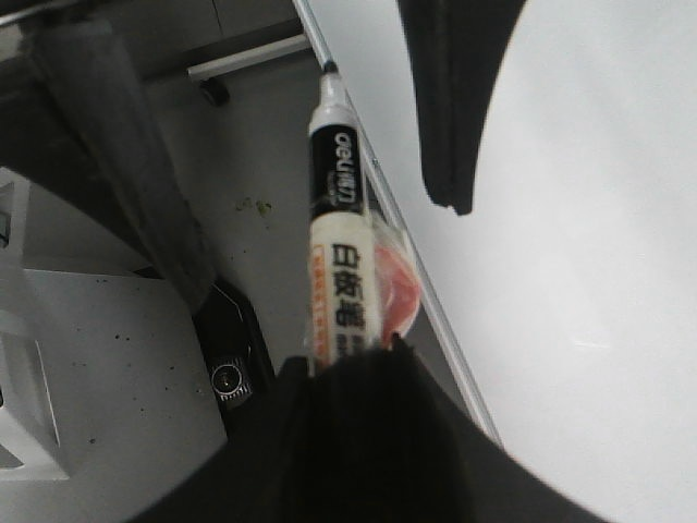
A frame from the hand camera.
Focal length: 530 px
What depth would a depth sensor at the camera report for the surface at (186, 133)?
Approx. 48 inches.
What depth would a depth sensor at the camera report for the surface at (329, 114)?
Approx. 6 inches.
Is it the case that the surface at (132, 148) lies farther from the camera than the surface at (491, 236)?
No.
